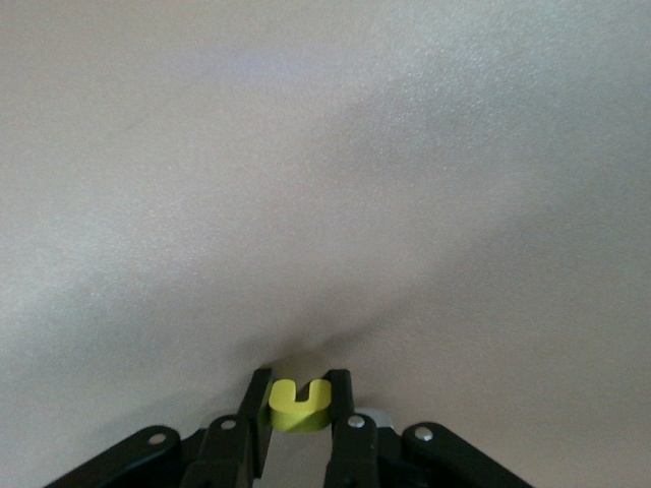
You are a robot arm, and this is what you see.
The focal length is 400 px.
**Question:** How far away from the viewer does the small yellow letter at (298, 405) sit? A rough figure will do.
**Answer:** Approximately 137 mm.

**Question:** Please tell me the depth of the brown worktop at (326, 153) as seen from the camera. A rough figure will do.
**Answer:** Approximately 149 mm.

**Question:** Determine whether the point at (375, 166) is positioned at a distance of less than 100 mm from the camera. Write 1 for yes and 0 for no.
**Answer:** 0

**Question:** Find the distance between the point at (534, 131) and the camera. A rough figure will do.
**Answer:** Approximately 146 mm.

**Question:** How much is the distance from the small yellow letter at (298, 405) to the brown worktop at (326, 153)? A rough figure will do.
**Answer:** Approximately 92 mm.

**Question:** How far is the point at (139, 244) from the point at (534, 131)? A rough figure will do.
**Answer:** Approximately 157 mm.

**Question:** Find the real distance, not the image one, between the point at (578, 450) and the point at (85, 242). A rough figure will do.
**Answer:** Approximately 218 mm.

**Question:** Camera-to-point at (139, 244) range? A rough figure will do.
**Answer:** Approximately 154 mm.

